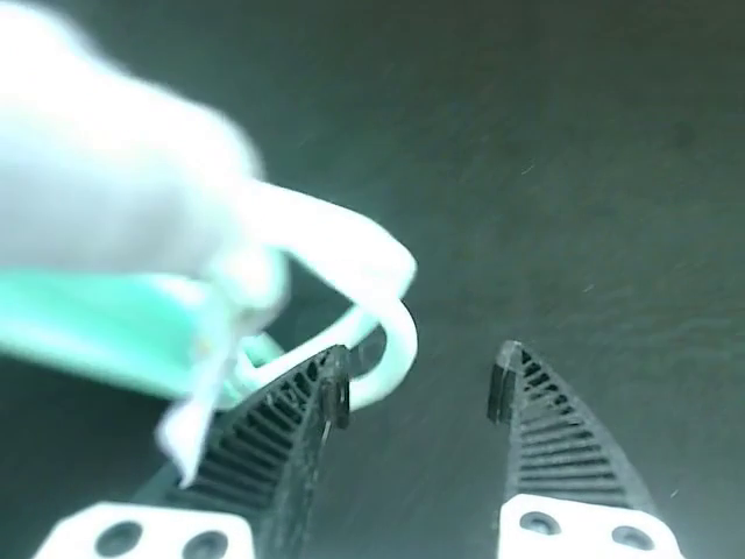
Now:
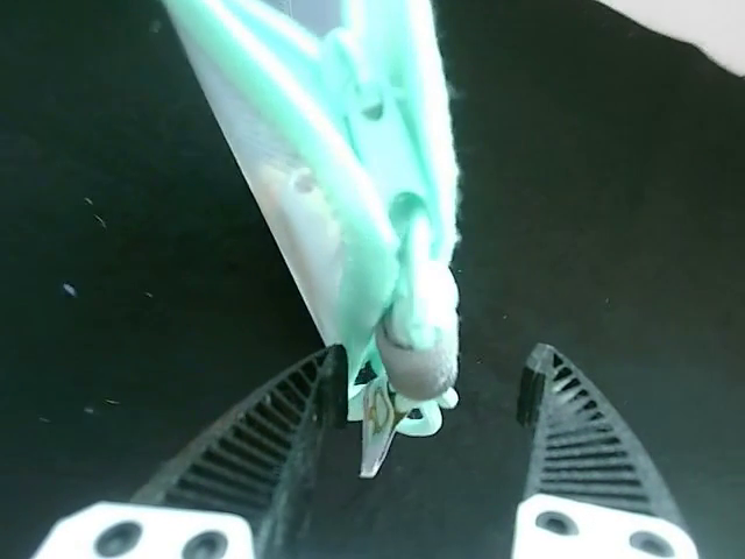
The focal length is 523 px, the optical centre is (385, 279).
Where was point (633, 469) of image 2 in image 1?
on the gripper
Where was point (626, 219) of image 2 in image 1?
[519, 52]
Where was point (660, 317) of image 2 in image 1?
[601, 153]
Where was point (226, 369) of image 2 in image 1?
[68, 445]
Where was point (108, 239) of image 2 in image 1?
out of view
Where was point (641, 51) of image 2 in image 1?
out of view
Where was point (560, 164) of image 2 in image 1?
[415, 18]
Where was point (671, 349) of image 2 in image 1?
[627, 187]
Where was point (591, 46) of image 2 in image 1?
out of view
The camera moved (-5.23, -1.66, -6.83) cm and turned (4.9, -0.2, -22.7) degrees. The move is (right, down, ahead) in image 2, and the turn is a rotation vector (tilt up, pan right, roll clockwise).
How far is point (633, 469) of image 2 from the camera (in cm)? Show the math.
Match in image 1: it moves with the camera, so can't triangulate
Depth by eye: about 8.8 cm
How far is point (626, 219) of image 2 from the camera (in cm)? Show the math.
Match in image 1: (519, 52)
Lens distortion: small
With the camera's turn undone = (519, 52) rotated by (-4.9, 0.2, 22.7) degrees = (584, 169)
Parallax in y = 169 - 219 = -50 px
Pixels from centre = 169 - 279 = -110 px
Depth = (focal length * move down - pixels from centre * move ahead) / parallax = (523 * (-1.66) - (-110) * (-6.83)) / (-50) = (-868.18 - 751.3) / (-50) = -1619.48 / (-50) = 32.4 cm
